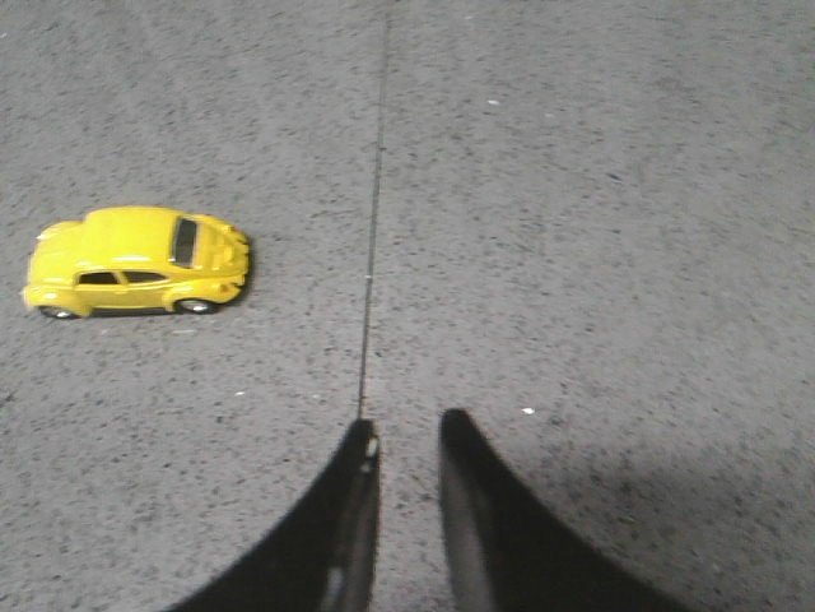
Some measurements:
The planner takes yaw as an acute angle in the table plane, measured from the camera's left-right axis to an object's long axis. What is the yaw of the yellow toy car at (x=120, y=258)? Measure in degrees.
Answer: 5
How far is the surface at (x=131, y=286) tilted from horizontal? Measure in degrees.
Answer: 72
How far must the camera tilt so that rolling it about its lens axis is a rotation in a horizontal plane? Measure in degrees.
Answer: 28
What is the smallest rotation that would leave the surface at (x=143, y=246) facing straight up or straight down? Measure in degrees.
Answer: 9
